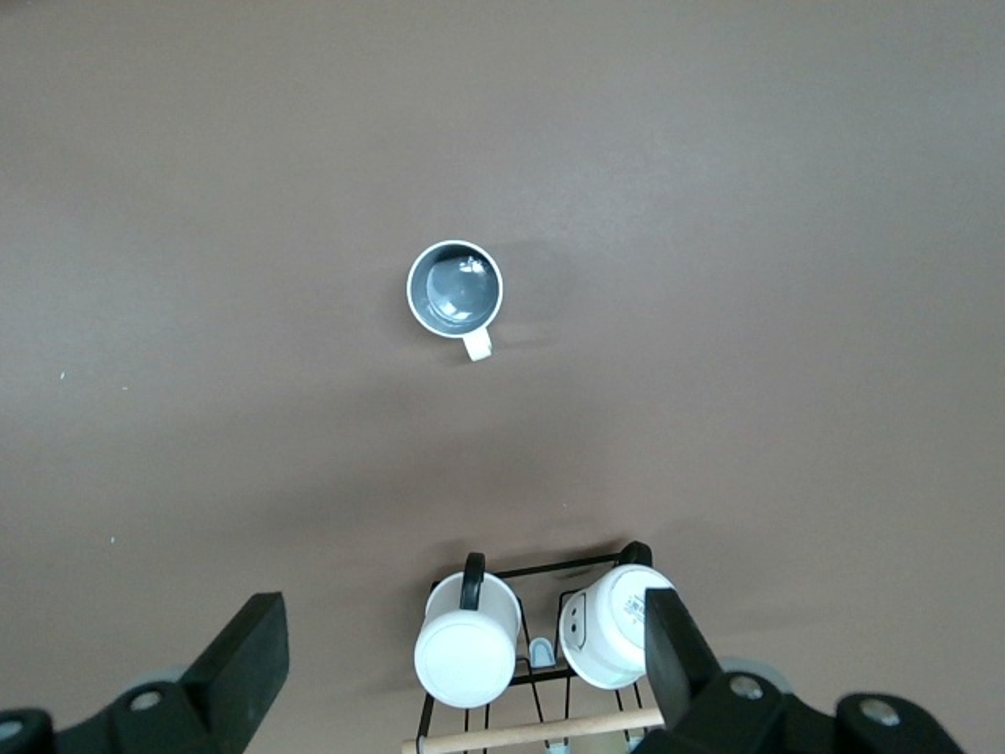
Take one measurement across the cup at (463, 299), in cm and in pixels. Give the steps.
True size ~ 9.3 cm
Edges: (407, 288), (498, 306)
Size in the image = sqrt((498 - 407)**2 + (306 - 288)**2) = 93 px
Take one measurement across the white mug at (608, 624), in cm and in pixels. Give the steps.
True size ~ 11.5 cm
Edges: (590, 681), (628, 565)
Size in the image = sqrt((628 - 590)**2 + (681 - 565)**2) = 122 px
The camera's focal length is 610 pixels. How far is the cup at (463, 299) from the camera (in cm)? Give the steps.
Depth = focal length * true size / size in the image = 610 * 9.3 / 93 = 61.0 cm
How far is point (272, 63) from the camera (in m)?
0.57
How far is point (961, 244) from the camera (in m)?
0.59
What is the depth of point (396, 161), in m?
0.59
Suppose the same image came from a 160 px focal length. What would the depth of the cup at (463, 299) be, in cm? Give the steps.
Depth = focal length * true size / size in the image = 160 * 9.3 / 93 = 16.0 cm
